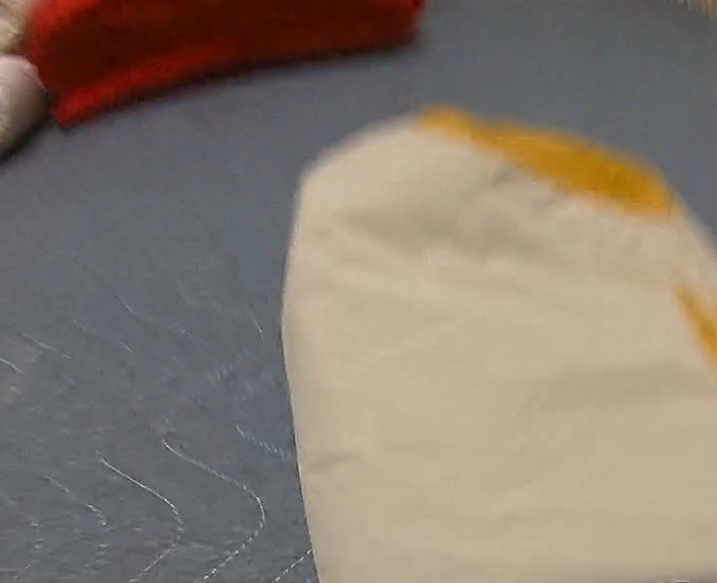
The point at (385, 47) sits 0.92 meters from the camera.
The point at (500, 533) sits 0.22 meters from the camera.
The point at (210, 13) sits 0.78 meters from the camera.
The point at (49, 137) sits 0.85 meters from the camera.
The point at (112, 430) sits 0.39 meters from the camera.
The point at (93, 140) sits 0.80 meters from the camera.
